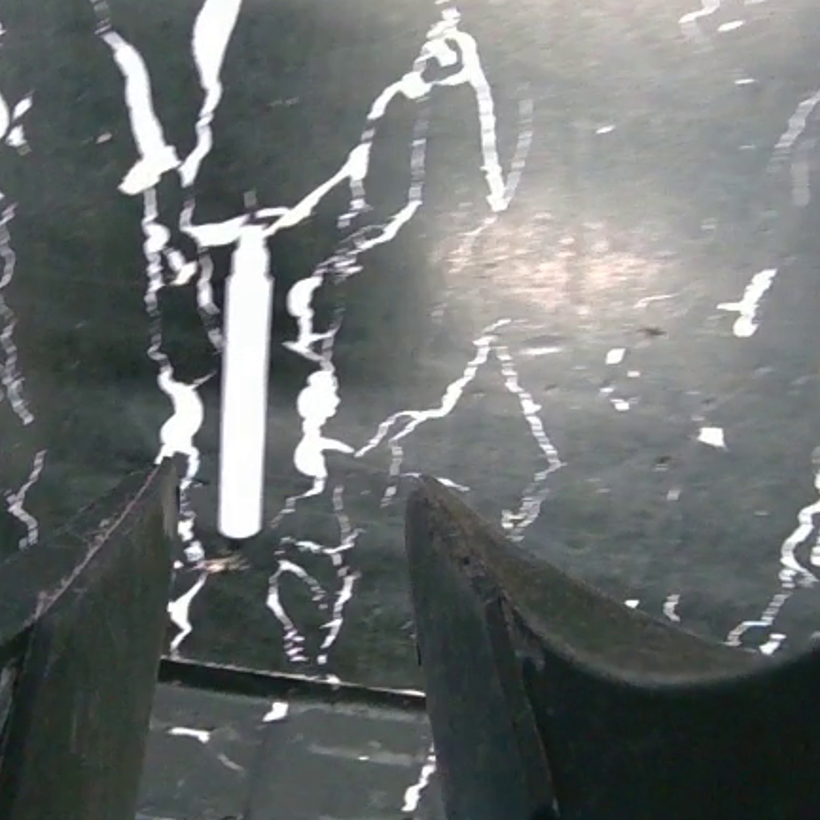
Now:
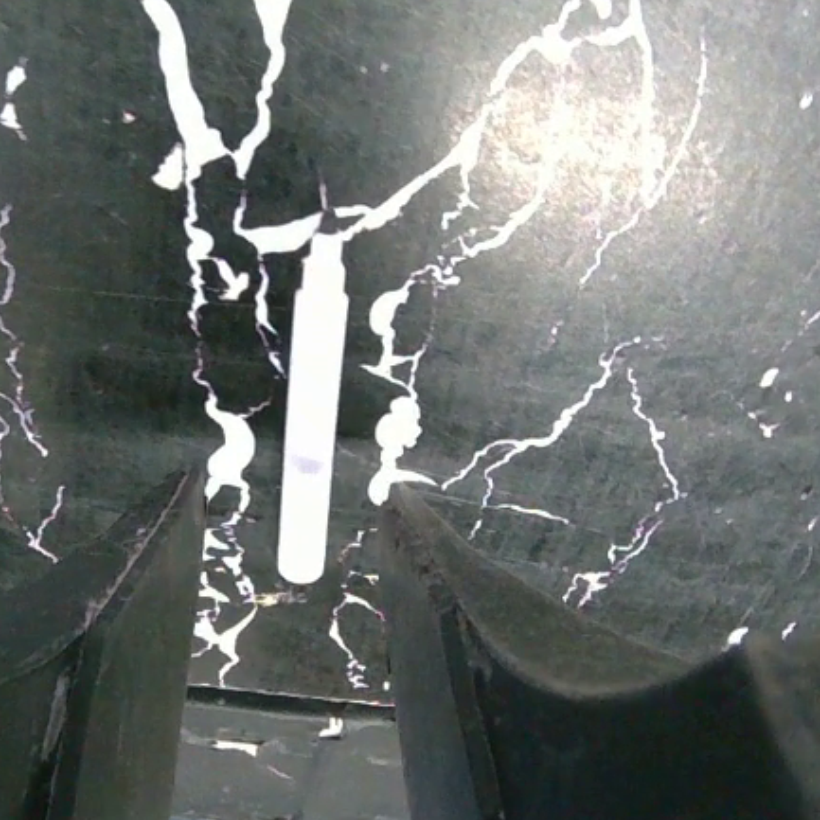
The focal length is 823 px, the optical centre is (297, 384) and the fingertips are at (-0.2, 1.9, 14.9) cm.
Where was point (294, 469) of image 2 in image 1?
[232, 437]
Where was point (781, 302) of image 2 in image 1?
[613, 290]
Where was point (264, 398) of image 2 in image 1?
[209, 370]
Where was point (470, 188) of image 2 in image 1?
[361, 194]
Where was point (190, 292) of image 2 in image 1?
[146, 279]
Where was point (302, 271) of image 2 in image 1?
[233, 261]
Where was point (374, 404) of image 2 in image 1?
[295, 377]
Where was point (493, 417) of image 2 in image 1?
[395, 390]
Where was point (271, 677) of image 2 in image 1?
[219, 648]
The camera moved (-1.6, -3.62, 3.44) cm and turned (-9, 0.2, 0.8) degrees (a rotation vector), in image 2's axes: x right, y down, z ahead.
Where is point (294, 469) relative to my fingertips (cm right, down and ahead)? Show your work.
Match in image 1: (232, 437)
Lens distortion: small
With the camera's turn undone = (232, 437) rotated by (9, -0.2, -0.8) degrees = (229, 308)
Disparity in y = 308 - 469 = -161 px
Pixels from centre = 308 - 384 = -76 px
Depth = (focal length * move down - pixels from centre * move ahead) / disparity = (823 * (-3.62) - (-76) * 3.44) / (-161) = (-2979.26 - (-261.44)) / (-161) = -2717.82 / (-161) = 16.9 cm
Right of the camera = (x - centre x) * depth / focal length = (294 - 297) * 16.9 / 823 = -0.1 cm
Down from the camera = (y - centre y) * depth / focal length = (469 - 384) * 16.9 / 823 = 1.7 cm
Offset = (right, down, depth) - fingertips = (-0.1, 1.7, 16.9) - (-0.2, 1.9, 14.9) = (0.1, -0.2, 2.0) cm
If I closed now, would that point be between the fingertips? maybe
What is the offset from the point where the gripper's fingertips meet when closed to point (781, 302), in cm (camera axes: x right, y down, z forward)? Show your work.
Match in image 1: (613, 290)
Lens distortion: small
With the camera's turn undone = (613, 290) rotated by (9, -0.2, -0.8) degrees = (617, 151)
Disparity in x = 617 - 781 = -164 px
Pixels from centre = 617 - 297 = 320 px
Depth = (focal length * move right - pixels from centre * move ahead) / disparity = (823 * (-1.6) - 320 * 3.44) / (-164) = (-1316.8 - 1100.8) / (-164) = -2417.6 / (-164) = 14.7 cm
Right of the camera = (x - centre x) * depth / focal length = (781 - 297) * 14.7 / 823 = 8.6 cm
Down from the camera = (y - centre y) * depth / focal length = (302 - 384) * 14.7 / 823 = -1.5 cm
Offset = (right, down, depth) - fingertips = (8.6, -1.5, 14.7) - (-0.2, 1.9, 14.9) = (8.8, -3.4, -0.2) cm
If I closed now, would that point be between the fingertips? no
